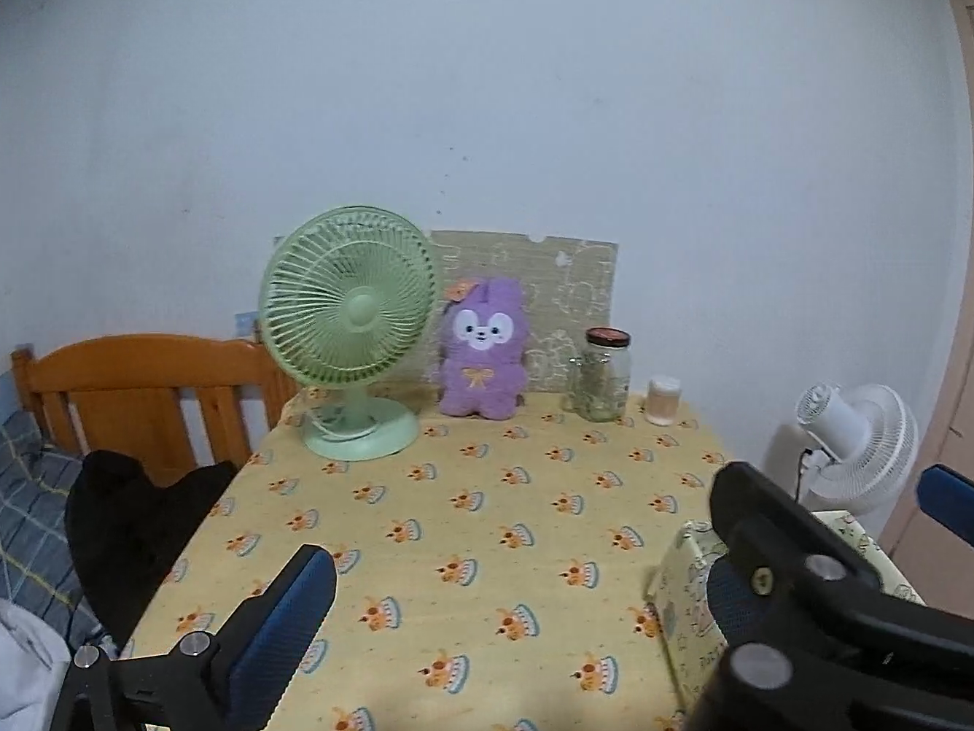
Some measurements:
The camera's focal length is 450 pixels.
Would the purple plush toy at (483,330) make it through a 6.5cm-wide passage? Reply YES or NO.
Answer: NO
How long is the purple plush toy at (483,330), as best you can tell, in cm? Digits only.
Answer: 22.1
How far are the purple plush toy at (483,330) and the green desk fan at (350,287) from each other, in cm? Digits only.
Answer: 26.5
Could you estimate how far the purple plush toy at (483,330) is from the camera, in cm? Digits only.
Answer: 67.5
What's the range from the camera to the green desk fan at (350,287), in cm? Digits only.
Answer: 44.3
